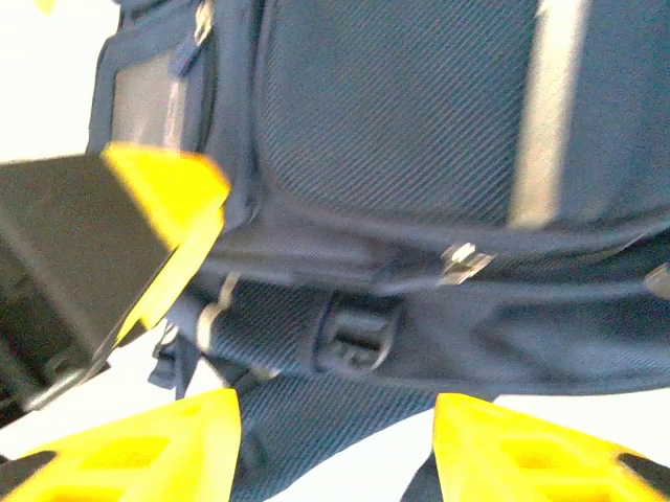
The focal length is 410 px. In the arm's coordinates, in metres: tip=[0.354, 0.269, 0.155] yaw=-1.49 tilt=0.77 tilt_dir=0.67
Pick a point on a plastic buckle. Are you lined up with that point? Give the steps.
Plastic buckle: at (354, 342)
Where the gripper would land if it went straight down: (445, 375)
Gap right in the picture ≈ -0.043 m
Gap up in the picture ≈ 0.014 m
Picture right, in the arm's axes = (cos(yaw), sin(yaw)) = (cos(-1.49), sin(-1.49)) = (0.081, -0.997)
Picture up, in the arm's axes = (-sin(yaw), cos(yaw)) = (0.997, 0.081)
Move = gap right × picture right + gap up × picture up = -0.043 × (0.081, -0.997) + 0.014 × (0.997, 0.081) = (0.010, 0.044) m
Goal = tip + move = (0.354, 0.269) + (0.010, 0.044) = (0.364, 0.313) m
Distance to move = √(0.010² + 0.044²) = 0.045 m
Lined up (within 0.02 m)? 0.045 ≥ 0.02, so no
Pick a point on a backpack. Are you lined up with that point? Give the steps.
Backpack: at (447, 167)
Where the gripper would land if it went straight down: (445, 375)
Gap right in the picture ≈ 0.020 m
Gap up in the picture ≈ 0.068 m
Picture right, in the arm's axes = (cos(yaw), sin(yaw)) = (cos(-1.49), sin(-1.49)) = (0.081, -0.997)
Picture up, in the arm's axes = (-sin(yaw), cos(yaw)) = (0.997, 0.081)
Move = gap right × picture right + gap up × picture up = 0.020 × (0.081, -0.997) + 0.068 × (0.997, 0.081) = (0.069, -0.014) m
Goal = tip + move = (0.354, 0.269) + (0.069, -0.014) = (0.423, 0.255) m
Distance to move = √(0.069² + (-0.014)²) = 0.070 m
Lined up (within 0.02 m)? 0.070 ≥ 0.02, so no
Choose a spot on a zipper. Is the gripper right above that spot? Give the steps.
Zipper: at (190, 49)
Where the gripper would land if it went straight down: (445, 375)
Gap right in the picture ≈ -0.111 m
Gap up in the picture ≈ 0.163 m
Picture right, in the arm's axes = (cos(yaw), sin(yaw)) = (cos(-1.49), sin(-1.49)) = (0.081, -0.997)
Picture up, in the arm's axes = (-sin(yaw), cos(yaw)) = (0.997, 0.081)
Move = gap right × picture right + gap up × picture up = -0.111 × (0.081, -0.997) + 0.163 × (0.997, 0.081) = (0.154, 0.124) m
Goal = tip + move = (0.354, 0.269) + (0.154, 0.124) = (0.508, 0.393) m
Distance to move = √(0.154² + 0.124²) = 0.198 m
Lined up (within 0.02 m)? 0.198 ≥ 0.02, so no
